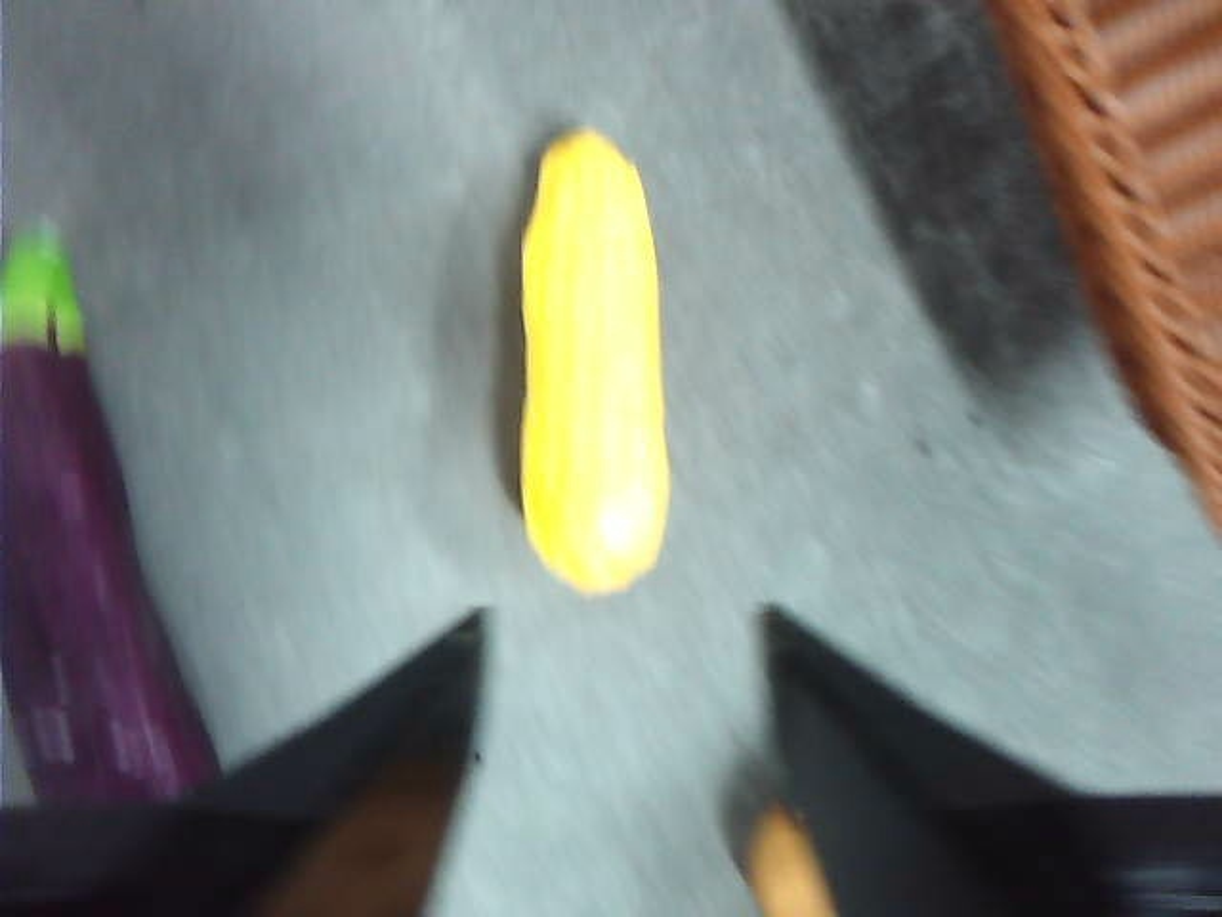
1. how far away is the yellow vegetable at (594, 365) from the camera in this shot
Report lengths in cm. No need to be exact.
24 cm
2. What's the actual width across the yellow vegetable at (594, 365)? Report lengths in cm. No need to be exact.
4 cm
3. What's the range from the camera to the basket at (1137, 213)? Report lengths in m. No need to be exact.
0.25 m
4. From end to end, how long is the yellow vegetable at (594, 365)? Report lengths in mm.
141 mm
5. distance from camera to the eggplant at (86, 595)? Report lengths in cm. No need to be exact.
22 cm
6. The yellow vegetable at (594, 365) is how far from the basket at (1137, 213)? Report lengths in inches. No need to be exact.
7 in
